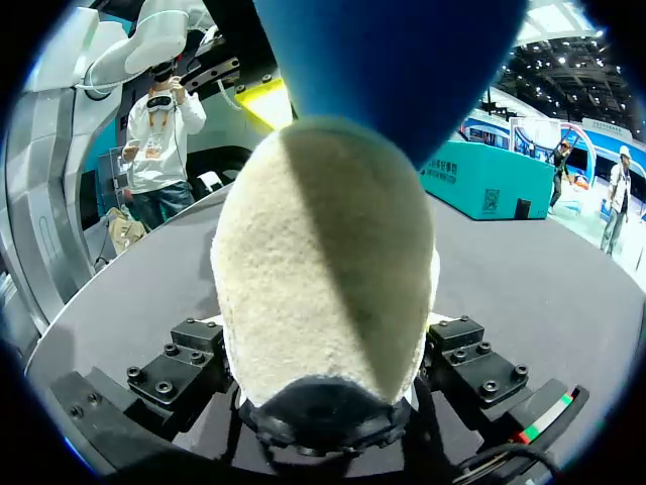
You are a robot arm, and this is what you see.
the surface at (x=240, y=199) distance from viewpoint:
48 millimeters
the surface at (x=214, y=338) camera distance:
66 millimeters
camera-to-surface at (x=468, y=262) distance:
206 millimeters
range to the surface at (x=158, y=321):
130 millimeters
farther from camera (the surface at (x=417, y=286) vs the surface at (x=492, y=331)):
the surface at (x=492, y=331)
